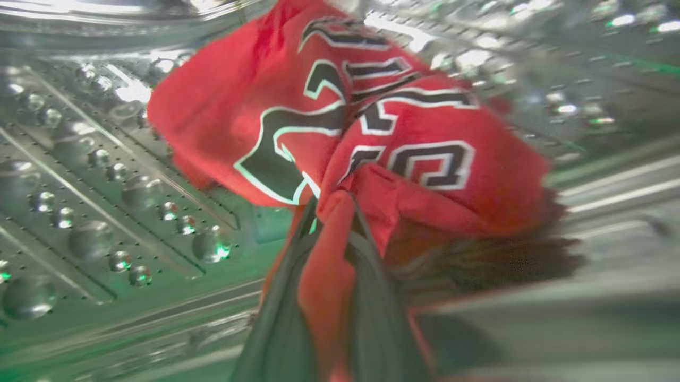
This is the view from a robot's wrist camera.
Query: I want to know how far pixel (x=48, y=199) is from the camera. No need to be exact. Spell it out.
Result: Nineteen centimetres.
Query: Now find how far pixel (x=48, y=199) is from pixel (x=56, y=226). No need to be exact. Spell it out.
Result: Two centimetres.
Query: Along the viewing direction, how far away is pixel (x=42, y=209)? No need to be exact. Spell it out.
Result: Nineteen centimetres.
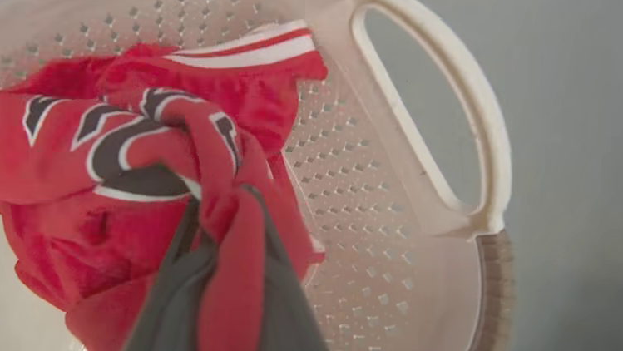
Query: I want to know how far pixel (x=369, y=276) is from the camera. No need to be exact. Spell it out.
Result: Twenty-seven centimetres.
Query: Now find how far pixel (x=369, y=276) is from pixel (x=609, y=167). No need to be exact. Spell it out.
Result: Twenty-eight centimetres.
Query: Along the viewing direction, how far away is pixel (x=554, y=285)? No need to be exact. Spell it out.
Result: Thirty-nine centimetres.
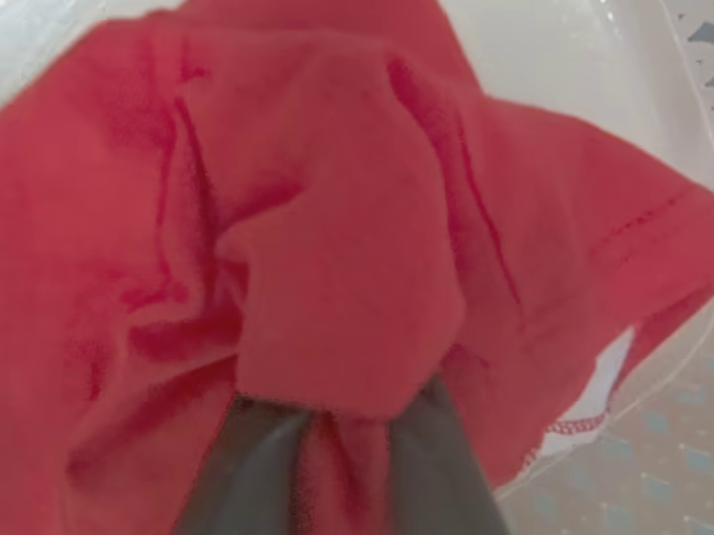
Query: I want to know how far pixel (x=1, y=31) is from the camera. No need to be exact. Spell it out.
Result: Seventeen centimetres.
Query: Now find how far pixel (x=706, y=440) is from pixel (x=1, y=31). No need to be exact. Spell it out.
Result: Twenty-two centimetres.
Query: Along the viewing direction, how far away is pixel (x=710, y=413)? No need to be exact. Spell it out.
Result: Eighteen centimetres.
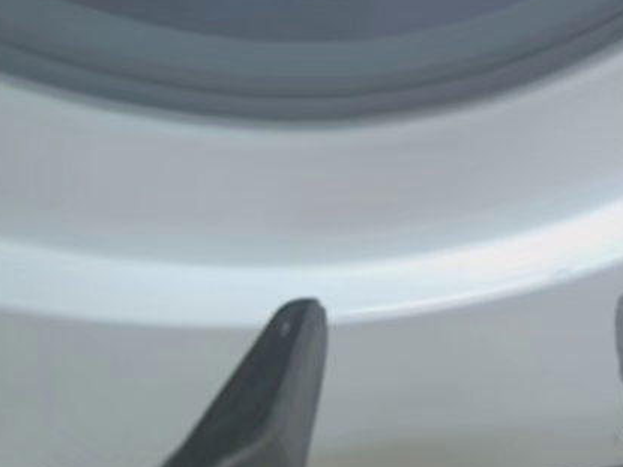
Query: I want to know how far pixel (x=62, y=164) is from the camera. No need to be exact. Spell it out.
Result: Twenty-six centimetres.
Query: Now find how far pixel (x=493, y=17) is from pixel (x=602, y=227). No need to be exact. Spell it out.
Result: Ten centimetres.
Query: Along the viewing direction, how far away is pixel (x=54, y=200)? No need to be exact. Spell it out.
Result: Twenty-seven centimetres.
